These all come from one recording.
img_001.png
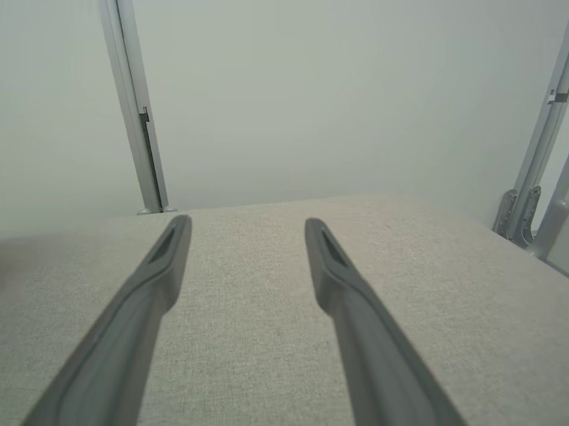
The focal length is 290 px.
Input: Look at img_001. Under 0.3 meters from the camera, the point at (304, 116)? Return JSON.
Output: {"value": false}
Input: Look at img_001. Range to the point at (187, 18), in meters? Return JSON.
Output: {"value_m": 0.564}
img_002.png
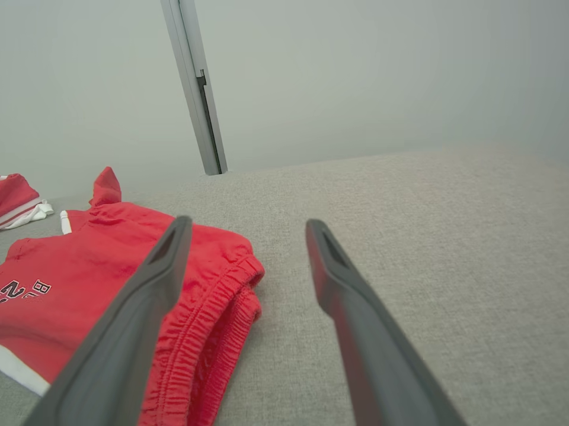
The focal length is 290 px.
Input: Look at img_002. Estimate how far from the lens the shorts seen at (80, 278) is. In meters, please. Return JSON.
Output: {"value_m": 0.248}
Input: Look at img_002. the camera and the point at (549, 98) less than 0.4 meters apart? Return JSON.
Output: {"value": false}
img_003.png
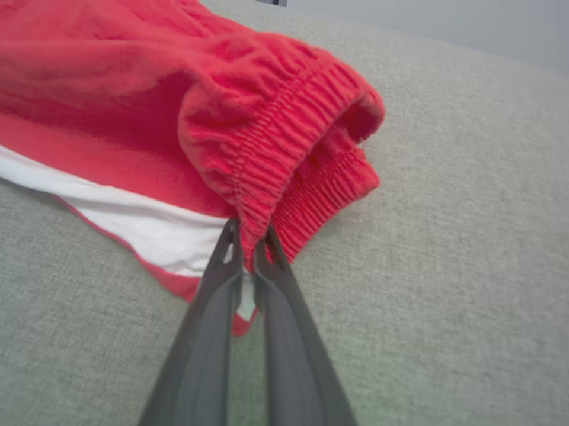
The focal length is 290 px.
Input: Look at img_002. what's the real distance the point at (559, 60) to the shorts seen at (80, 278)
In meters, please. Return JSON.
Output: {"value_m": 0.939}
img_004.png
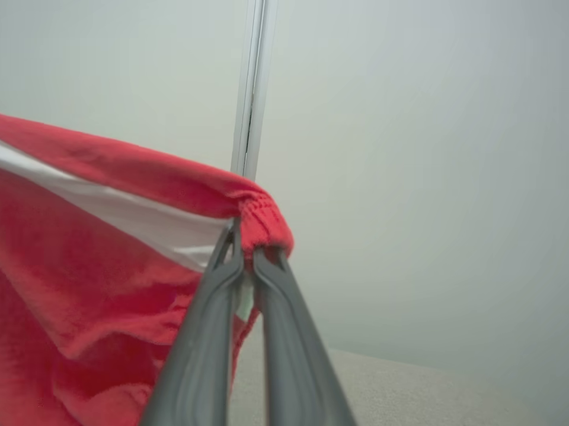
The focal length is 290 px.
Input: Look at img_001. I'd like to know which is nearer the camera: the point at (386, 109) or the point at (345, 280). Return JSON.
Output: {"value": "point at (345, 280)"}
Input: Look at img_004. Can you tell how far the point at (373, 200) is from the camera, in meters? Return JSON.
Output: {"value_m": 0.735}
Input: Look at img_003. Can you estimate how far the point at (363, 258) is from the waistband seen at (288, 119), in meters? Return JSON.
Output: {"value_m": 0.068}
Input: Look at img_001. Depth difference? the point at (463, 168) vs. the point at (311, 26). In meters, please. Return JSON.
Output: {"value_m": 0.204}
